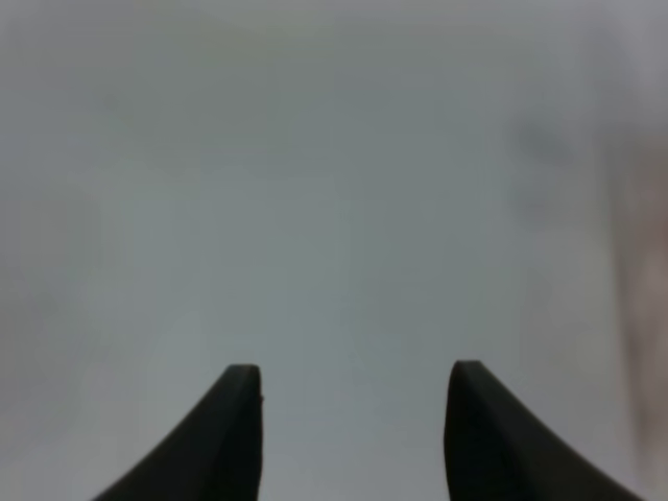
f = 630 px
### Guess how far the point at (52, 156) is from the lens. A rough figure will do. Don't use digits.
Two hundred forty-one millimetres.

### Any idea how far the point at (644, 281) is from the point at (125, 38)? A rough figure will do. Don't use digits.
Two hundred twenty-seven millimetres.

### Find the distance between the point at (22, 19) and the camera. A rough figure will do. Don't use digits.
Two hundred fifty-nine millimetres.

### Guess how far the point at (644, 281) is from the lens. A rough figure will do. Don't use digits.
Two hundred forty-eight millimetres.

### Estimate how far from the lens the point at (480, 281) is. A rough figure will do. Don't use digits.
Two hundred thirty-eight millimetres.

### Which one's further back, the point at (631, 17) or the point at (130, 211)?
The point at (631, 17).

